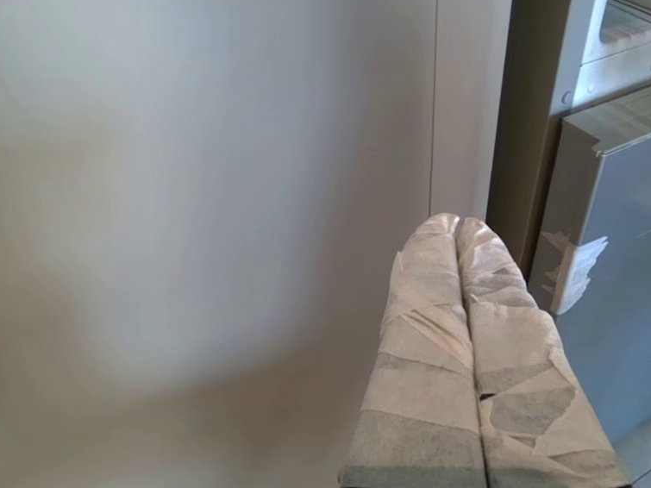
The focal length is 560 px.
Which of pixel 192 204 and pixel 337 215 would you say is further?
pixel 337 215

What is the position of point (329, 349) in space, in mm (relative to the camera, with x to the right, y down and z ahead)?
(5, 97, 527)

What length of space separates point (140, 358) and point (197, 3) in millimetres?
246

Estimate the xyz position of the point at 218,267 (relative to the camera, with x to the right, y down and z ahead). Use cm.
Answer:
(-7.2, 1.6, 40.6)

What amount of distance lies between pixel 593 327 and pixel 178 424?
1.423ft

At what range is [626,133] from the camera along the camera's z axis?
1.381 ft

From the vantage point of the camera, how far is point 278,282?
44.1 centimetres

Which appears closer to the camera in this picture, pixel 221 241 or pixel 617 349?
pixel 221 241

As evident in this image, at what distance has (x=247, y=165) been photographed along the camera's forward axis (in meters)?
0.367

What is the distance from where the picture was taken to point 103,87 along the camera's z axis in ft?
0.993

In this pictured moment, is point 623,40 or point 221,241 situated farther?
point 623,40

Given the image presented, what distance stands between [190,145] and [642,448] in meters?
1.043

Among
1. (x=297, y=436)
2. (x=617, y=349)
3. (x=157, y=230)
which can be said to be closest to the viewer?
(x=157, y=230)

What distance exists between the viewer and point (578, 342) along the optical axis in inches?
23.55

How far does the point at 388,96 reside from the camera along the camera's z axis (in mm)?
385

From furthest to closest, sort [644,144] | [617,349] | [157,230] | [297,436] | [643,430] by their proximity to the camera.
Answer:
1. [643,430]
2. [617,349]
3. [297,436]
4. [644,144]
5. [157,230]

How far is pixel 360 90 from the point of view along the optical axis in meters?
0.372

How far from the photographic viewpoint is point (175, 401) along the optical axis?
18.44 inches

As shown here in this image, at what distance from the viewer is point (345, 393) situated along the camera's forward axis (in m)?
0.587

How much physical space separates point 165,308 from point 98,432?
123 millimetres

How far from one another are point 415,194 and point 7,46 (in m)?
0.281

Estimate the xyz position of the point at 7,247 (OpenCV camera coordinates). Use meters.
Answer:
(-0.168, 0.002, 0.330)

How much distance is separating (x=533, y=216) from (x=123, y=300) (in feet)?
1.150
